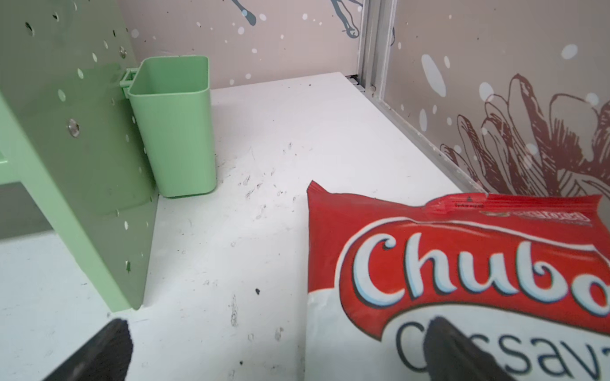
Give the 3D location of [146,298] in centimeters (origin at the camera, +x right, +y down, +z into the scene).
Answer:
(-11.2, 7.1, 20.9)

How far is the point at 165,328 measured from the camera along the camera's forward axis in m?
0.196

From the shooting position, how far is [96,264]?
0.160 meters

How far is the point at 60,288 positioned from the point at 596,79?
1.367 ft

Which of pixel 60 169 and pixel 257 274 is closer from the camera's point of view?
pixel 60 169

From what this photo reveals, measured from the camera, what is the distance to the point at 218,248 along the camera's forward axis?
0.240m

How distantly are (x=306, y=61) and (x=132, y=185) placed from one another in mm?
379

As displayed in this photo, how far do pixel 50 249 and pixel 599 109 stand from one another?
439 millimetres

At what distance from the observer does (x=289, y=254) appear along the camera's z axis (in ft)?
0.779

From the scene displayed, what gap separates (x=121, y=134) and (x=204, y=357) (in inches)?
5.94

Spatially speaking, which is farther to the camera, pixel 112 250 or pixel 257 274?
pixel 257 274

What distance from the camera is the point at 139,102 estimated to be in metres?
0.201

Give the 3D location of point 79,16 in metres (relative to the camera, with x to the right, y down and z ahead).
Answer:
(-0.137, -0.099, 0.161)

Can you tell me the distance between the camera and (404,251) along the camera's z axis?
167mm

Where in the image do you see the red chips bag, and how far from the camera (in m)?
[453, 269], 0.157 m

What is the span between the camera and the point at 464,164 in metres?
0.379

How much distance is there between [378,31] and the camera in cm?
47.4
